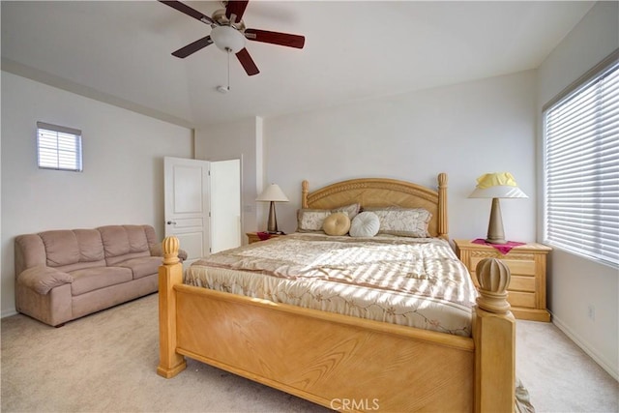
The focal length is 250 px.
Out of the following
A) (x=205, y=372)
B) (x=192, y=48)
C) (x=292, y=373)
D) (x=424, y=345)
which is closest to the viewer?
(x=424, y=345)

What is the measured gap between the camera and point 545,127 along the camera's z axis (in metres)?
2.69

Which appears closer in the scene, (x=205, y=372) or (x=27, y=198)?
(x=205, y=372)

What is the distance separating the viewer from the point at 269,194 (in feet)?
12.3

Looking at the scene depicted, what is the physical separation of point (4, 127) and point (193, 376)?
3438mm

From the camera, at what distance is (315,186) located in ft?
12.9

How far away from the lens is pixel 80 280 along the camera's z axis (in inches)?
102

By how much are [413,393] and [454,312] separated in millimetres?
404

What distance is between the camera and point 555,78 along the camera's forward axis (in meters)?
2.44

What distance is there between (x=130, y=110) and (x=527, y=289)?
18.7 ft

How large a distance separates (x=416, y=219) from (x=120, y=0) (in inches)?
139

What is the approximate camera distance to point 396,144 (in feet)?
11.3

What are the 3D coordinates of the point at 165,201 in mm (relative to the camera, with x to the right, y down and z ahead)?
(-2406, -81, 4195)

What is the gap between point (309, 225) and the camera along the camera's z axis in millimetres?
3432

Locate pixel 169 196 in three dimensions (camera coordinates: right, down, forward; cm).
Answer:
(-238, -16, 426)

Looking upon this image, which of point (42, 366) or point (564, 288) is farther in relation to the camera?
point (564, 288)

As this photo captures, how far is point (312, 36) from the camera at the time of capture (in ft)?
8.07

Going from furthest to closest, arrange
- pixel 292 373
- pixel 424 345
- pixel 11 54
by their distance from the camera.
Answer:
1. pixel 11 54
2. pixel 292 373
3. pixel 424 345

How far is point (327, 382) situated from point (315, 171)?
3027 mm

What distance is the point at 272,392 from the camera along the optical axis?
1.59 m

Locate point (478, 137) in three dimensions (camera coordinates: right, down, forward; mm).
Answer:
(2060, -838, 3057)

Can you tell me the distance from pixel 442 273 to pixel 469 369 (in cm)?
56
